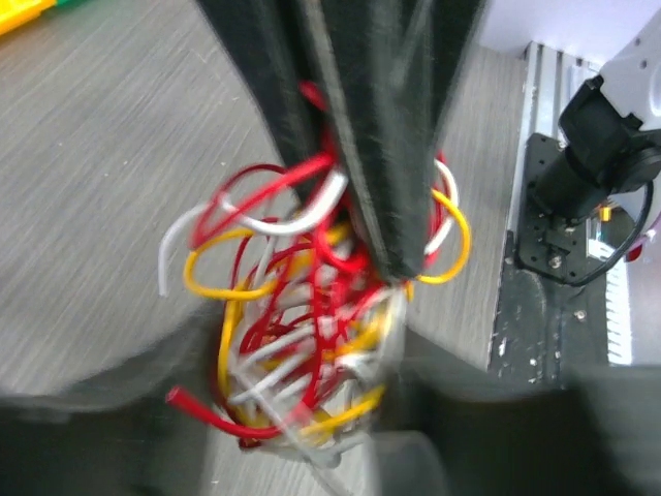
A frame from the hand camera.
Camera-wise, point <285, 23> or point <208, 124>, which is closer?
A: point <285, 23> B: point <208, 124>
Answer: A
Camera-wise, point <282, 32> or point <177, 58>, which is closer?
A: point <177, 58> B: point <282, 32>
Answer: B
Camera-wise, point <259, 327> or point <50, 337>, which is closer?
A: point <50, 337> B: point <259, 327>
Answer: B
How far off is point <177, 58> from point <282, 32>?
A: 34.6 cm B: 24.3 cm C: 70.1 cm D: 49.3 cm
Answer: D
